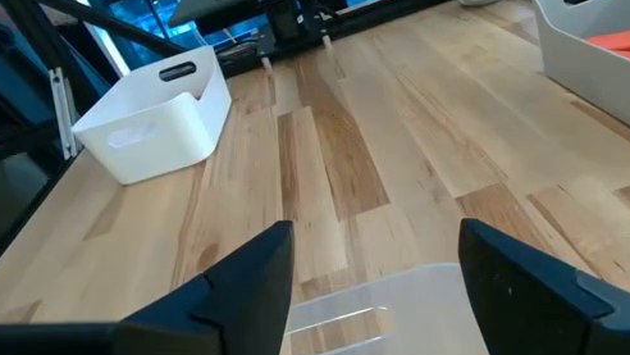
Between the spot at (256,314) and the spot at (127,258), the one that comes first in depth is the spot at (256,314).
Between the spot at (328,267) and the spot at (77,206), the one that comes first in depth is the spot at (328,267).
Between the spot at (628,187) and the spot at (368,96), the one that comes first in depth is the spot at (628,187).
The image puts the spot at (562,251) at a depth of 245 millimeters.
